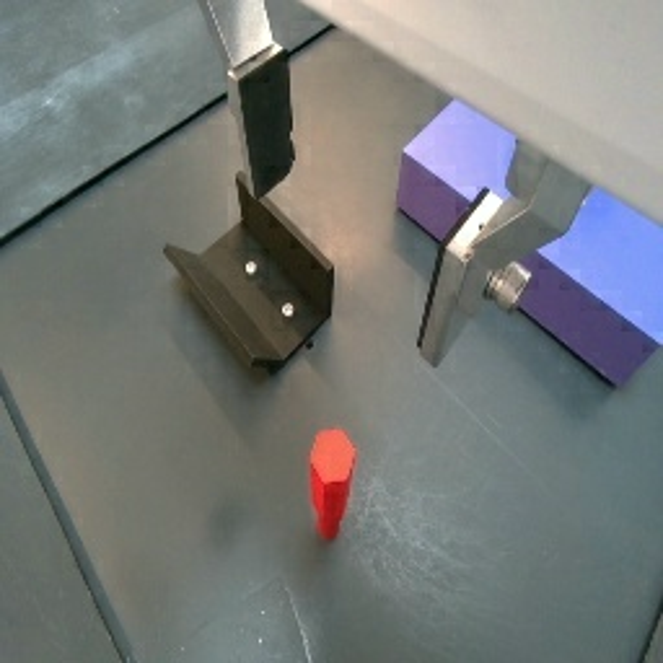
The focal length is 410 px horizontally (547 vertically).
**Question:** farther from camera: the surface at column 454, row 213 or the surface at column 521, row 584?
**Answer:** The surface at column 454, row 213 is further away.

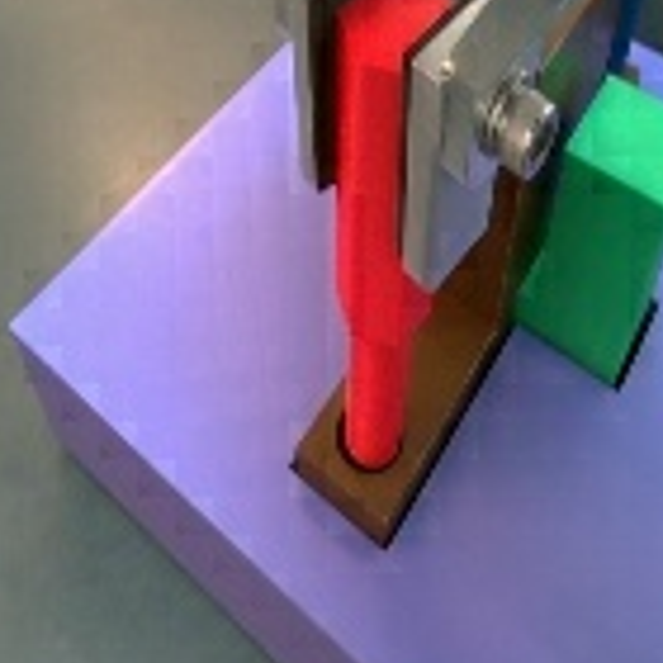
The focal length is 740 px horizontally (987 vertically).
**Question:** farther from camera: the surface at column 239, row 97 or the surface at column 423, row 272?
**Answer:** The surface at column 239, row 97 is further away.

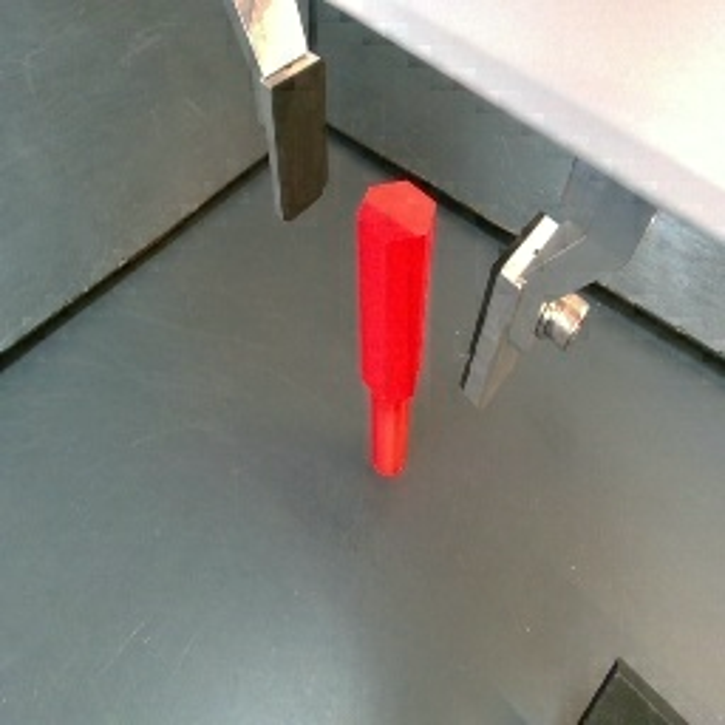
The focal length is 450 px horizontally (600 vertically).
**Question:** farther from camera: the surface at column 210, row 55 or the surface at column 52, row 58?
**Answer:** The surface at column 210, row 55 is further away.

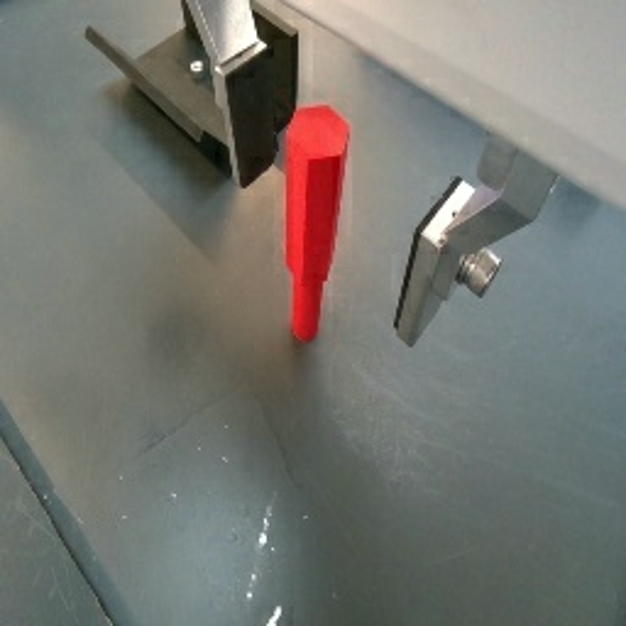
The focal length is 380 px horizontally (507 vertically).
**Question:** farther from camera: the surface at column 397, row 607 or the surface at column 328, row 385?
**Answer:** The surface at column 328, row 385 is further away.

